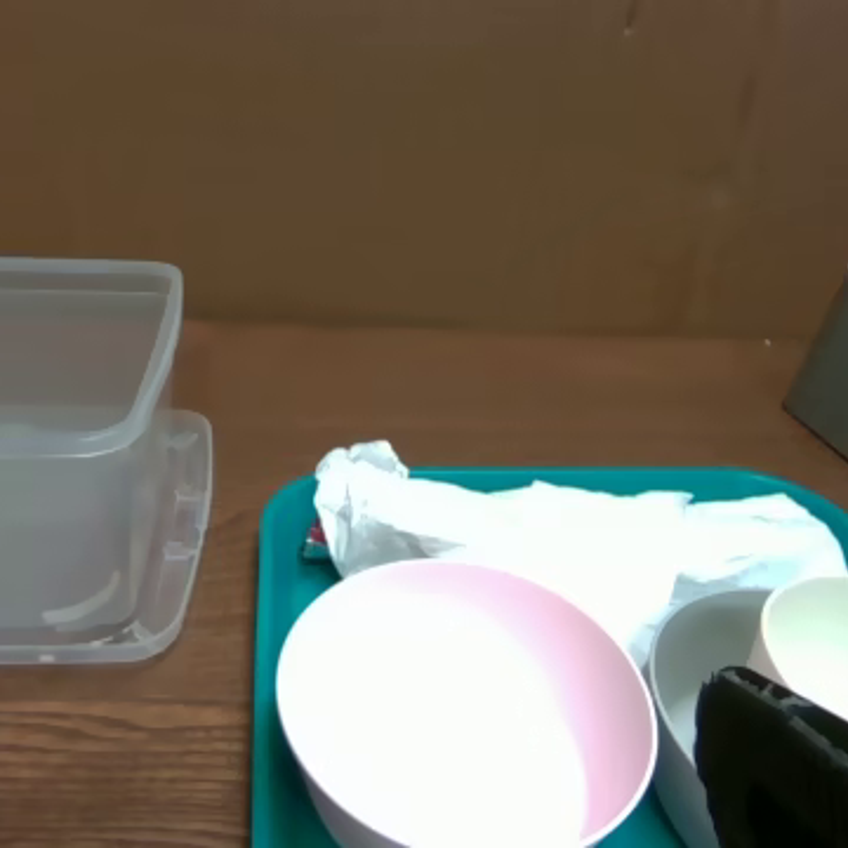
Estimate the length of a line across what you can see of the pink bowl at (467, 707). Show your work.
Actual span ≈ 11.8 cm
Opposite edges: (279, 704), (651, 704)
Apparent span = 651 − 279 = 372 px
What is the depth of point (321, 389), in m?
0.519
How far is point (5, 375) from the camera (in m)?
0.439
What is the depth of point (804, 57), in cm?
52.4
